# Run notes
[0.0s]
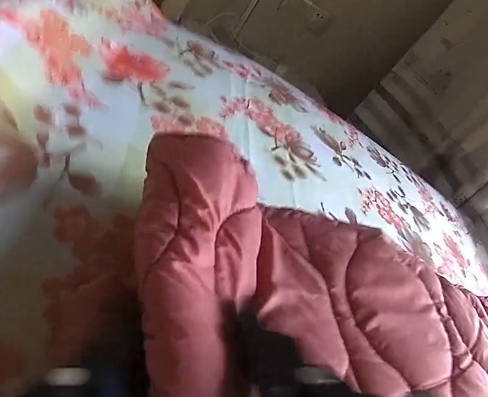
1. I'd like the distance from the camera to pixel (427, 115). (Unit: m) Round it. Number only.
0.97
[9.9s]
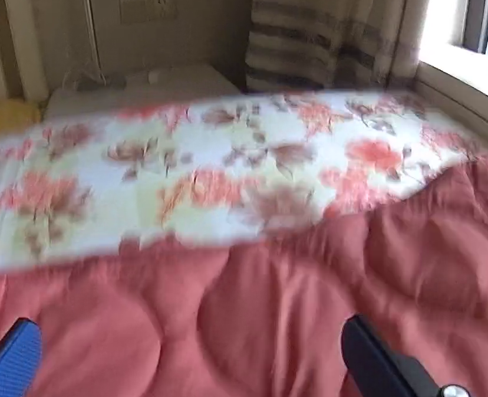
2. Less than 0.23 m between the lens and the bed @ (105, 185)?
no
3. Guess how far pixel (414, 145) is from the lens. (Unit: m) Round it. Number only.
0.45
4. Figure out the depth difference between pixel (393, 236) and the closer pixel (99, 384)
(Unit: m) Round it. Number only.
0.11
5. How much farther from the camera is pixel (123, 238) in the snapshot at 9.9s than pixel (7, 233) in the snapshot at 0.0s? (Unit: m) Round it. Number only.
0.13
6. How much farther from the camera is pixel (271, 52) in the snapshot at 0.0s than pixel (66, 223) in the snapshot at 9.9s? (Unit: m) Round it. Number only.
0.89
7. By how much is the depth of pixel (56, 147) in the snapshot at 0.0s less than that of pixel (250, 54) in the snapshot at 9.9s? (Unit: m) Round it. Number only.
0.75
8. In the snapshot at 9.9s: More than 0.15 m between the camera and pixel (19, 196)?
yes
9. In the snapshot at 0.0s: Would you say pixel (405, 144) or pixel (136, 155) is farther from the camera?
pixel (405, 144)
